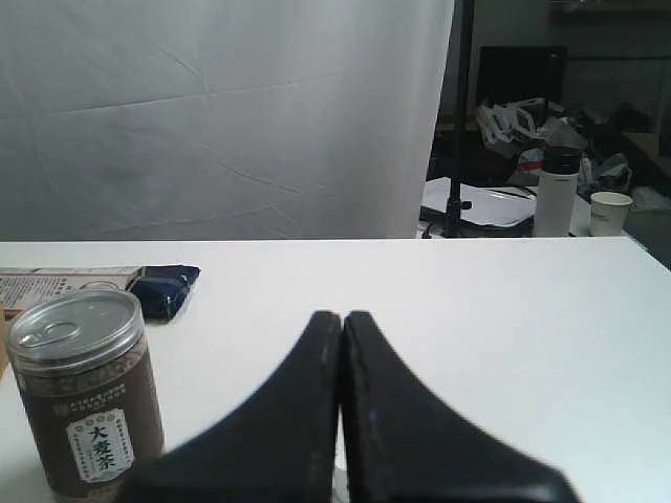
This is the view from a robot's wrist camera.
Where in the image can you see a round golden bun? This image doesn't seem to have a round golden bun in it.
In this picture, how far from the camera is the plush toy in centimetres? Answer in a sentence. I don't see any plush toy in this image.
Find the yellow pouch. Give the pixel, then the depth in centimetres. I don't see a yellow pouch.
